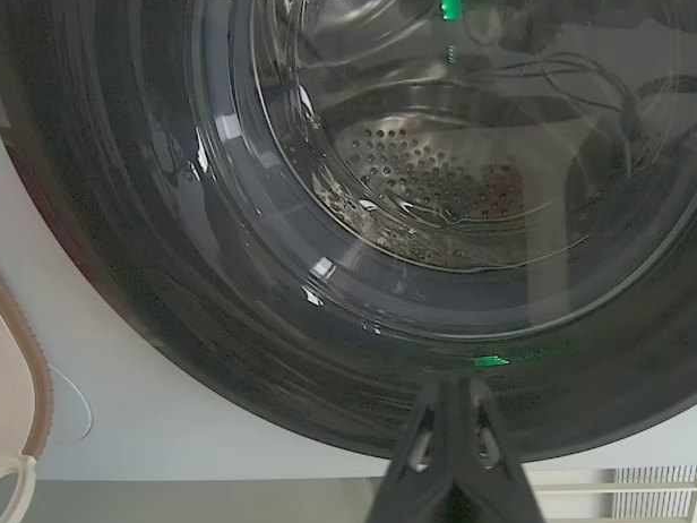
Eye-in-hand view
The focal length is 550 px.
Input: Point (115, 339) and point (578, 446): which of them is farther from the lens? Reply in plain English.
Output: Point (115, 339), by depth.
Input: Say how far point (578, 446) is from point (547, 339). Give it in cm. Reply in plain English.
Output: Roughly 8.3 centimetres.
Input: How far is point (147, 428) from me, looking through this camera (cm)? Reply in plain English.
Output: It's 48.2 centimetres away.
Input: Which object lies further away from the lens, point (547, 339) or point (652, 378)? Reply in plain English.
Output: The farther one is point (547, 339).
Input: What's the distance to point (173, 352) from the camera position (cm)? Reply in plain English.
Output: It's about 40.2 centimetres away.
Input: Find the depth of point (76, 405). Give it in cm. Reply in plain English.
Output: I'd estimate 49.3 centimetres.
